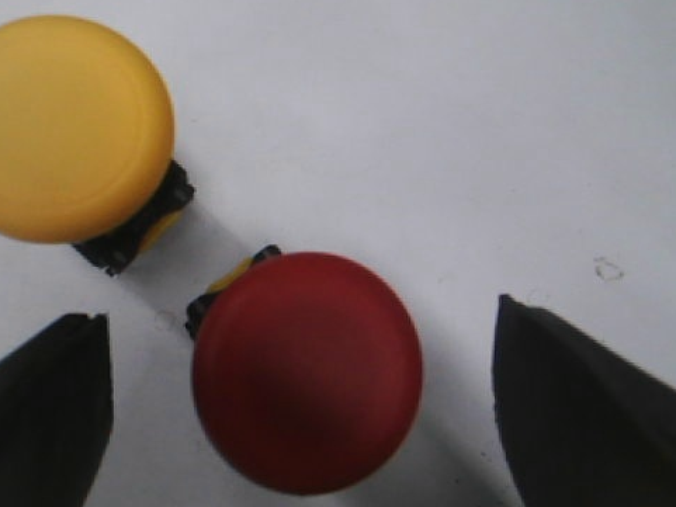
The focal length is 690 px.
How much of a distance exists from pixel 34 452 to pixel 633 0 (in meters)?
0.213

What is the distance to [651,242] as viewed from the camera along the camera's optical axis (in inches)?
8.36

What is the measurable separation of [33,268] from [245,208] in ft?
0.188

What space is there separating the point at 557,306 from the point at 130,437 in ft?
0.404

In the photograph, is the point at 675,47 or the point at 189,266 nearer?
the point at 189,266

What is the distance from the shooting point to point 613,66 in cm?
21.5

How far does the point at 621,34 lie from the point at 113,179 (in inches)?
6.87

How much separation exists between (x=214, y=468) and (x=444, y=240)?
0.288 feet

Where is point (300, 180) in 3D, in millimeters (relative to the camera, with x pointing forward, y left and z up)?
(193, 11, 21)

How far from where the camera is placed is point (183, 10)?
0.625 feet

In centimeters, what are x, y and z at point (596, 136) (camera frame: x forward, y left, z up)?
(21.2, -7.8, 3.6)

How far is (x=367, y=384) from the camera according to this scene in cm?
11.6

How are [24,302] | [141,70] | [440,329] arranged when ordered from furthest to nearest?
[440,329], [24,302], [141,70]

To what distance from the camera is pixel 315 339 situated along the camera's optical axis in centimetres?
11.5

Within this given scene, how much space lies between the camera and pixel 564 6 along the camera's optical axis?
214 mm

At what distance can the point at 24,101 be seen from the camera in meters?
0.108

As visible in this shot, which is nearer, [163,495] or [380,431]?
[380,431]

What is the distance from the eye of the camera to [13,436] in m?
0.083

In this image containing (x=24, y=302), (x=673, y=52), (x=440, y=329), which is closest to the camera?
(x=24, y=302)

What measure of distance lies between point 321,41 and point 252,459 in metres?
0.129

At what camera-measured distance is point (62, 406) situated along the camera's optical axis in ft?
0.320

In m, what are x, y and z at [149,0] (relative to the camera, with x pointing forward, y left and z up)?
(0.189, 0.053, 0.072)

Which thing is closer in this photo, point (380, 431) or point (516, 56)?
point (380, 431)
